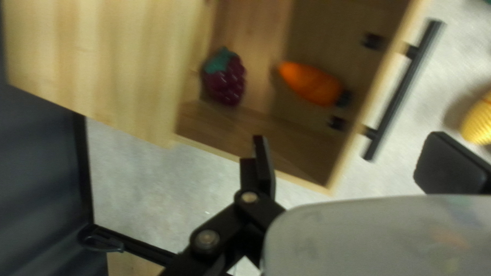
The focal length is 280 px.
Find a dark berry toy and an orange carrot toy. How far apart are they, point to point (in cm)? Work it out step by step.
Dark berry toy: at (225, 79), depth ≈ 32.4 cm
Orange carrot toy: at (312, 84), depth ≈ 30.5 cm
Gap across the image ≈ 9.7 cm
Depth gap = 32.4 − 30.5 = 1.9 cm
Total distance = √(gap across the image² + depth gap²) = √(9.7² + 1.9²) = 9.9 cm
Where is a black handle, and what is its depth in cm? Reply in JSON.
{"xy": [404, 91], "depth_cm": 23.3}
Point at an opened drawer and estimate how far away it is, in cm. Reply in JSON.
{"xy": [352, 141], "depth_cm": 19.9}
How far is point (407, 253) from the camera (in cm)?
6.7
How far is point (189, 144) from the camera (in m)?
0.236
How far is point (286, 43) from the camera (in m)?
0.320
